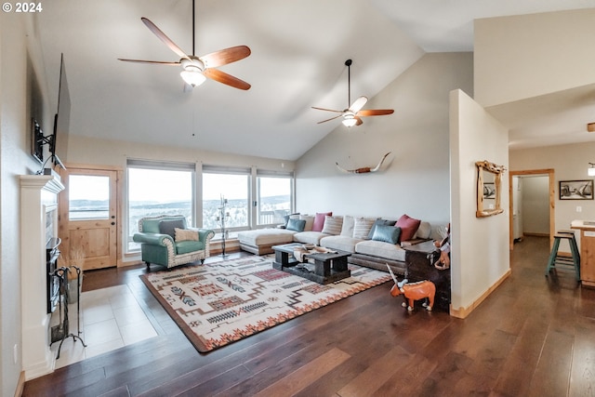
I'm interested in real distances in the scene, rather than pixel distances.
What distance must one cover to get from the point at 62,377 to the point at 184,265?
124 inches

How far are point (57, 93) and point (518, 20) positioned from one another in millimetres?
6194

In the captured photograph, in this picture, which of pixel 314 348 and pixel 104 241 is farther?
pixel 104 241

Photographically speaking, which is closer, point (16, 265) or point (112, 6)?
point (16, 265)

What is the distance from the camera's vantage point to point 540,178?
8.69 m

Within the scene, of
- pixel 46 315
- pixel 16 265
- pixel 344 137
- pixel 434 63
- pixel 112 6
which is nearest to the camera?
pixel 16 265

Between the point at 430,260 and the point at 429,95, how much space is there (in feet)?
11.3

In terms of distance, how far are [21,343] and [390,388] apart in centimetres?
274

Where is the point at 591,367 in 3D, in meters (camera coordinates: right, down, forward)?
(2.30, 1.33, 2.03)

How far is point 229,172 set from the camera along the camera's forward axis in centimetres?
676

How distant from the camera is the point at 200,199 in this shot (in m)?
6.23

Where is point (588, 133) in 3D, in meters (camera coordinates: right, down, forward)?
(5.17, -1.16, 4.61)

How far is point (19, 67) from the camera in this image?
202cm

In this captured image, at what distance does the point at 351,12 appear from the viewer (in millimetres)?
3814

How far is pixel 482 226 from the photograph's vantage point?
11.1 feet

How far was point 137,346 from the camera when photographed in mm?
2369

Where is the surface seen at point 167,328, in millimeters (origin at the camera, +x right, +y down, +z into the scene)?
(-1339, 1343, 2680)

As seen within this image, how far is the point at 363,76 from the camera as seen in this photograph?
525 centimetres

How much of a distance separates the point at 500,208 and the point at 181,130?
5.90 metres

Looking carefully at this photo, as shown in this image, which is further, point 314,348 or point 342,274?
point 342,274

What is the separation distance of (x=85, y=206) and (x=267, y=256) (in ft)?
11.8

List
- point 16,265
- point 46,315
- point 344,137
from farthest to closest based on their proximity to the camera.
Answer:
1. point 344,137
2. point 46,315
3. point 16,265

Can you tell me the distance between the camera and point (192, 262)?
5.27 metres
